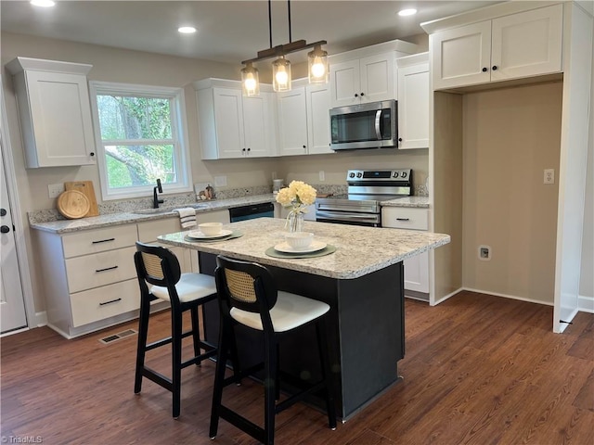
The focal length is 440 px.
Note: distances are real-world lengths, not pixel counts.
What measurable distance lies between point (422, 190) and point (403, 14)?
1.59 m

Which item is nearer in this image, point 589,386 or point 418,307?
point 589,386

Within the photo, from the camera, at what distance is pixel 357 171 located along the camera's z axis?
15.5 ft

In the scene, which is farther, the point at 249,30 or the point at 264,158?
the point at 264,158

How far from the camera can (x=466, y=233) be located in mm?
4113

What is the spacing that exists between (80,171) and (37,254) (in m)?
0.80

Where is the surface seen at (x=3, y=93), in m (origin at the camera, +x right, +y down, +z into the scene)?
(-2.30, -1.02, 3.47)

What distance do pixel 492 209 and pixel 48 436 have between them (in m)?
3.63

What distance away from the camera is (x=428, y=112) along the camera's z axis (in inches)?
150

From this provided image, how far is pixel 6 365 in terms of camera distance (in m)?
3.08

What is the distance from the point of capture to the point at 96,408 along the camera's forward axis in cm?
248

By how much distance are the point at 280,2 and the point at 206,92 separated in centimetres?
174

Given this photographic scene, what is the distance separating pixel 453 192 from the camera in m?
3.93

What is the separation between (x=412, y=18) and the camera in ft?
11.8

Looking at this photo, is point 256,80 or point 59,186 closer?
point 256,80

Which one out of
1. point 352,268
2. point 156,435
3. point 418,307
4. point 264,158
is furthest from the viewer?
point 264,158

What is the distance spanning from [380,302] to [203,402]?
3.73 ft

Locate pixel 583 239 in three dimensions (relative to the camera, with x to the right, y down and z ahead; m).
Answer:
(2.24, 0.13, 3.47)

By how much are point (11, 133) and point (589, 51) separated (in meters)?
4.41

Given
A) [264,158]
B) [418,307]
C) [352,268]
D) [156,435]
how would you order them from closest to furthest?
[352,268], [156,435], [418,307], [264,158]

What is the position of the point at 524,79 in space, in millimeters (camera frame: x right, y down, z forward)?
(1651, -1039, 3207)

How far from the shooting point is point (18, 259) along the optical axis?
367 cm

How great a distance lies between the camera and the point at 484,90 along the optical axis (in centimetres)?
378
